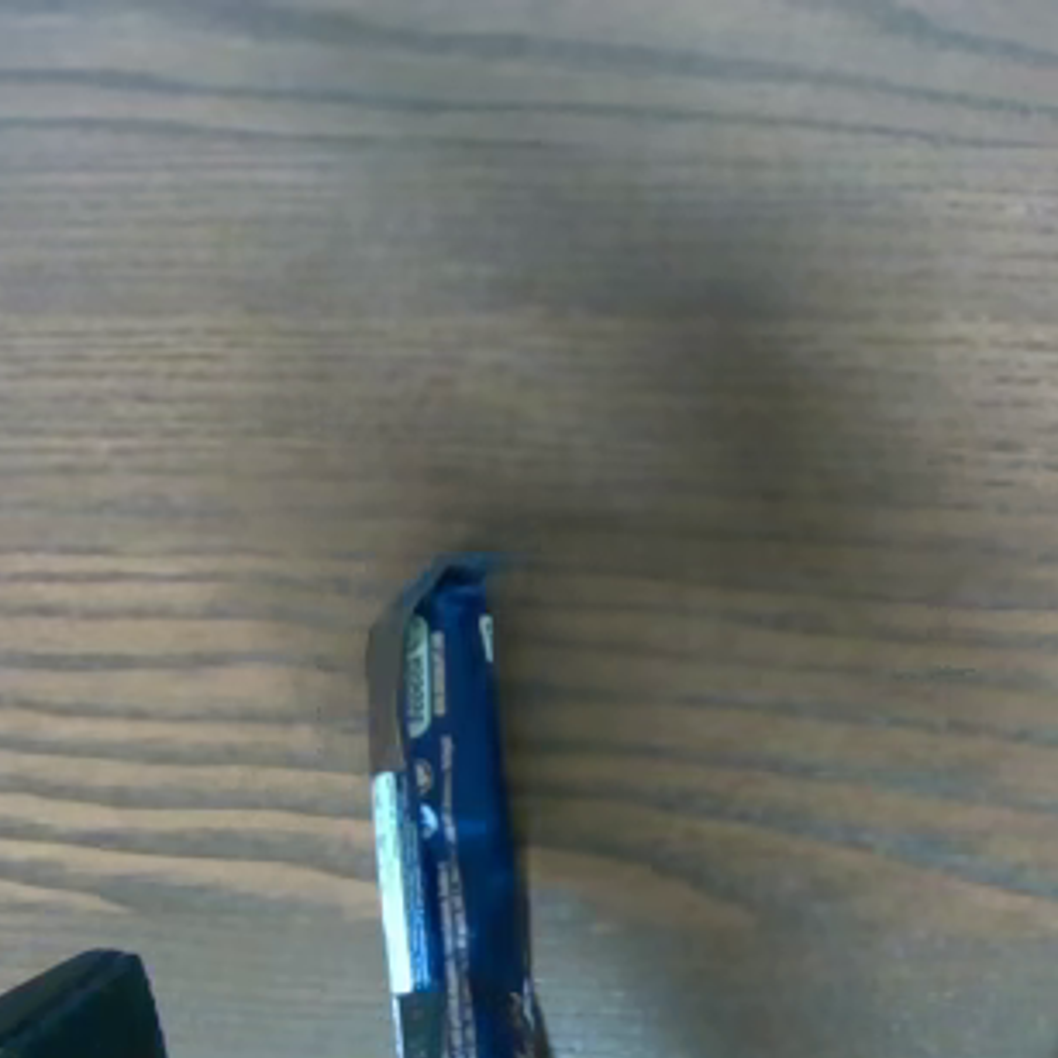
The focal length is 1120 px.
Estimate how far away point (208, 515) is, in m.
0.262
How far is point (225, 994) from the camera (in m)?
0.234
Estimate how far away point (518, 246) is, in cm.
27.8
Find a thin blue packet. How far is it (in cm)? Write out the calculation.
Position in the image: (453, 866)
Edge pixels: (384, 909), (524, 896)
Apparent size = √((524 - 384)² + (909 - 896)²) = 141 px
True size ≈ 2.8 cm
Depth = focal length × true size / apparent size = 1120 × 2.8 / 141 = 22.2 cm
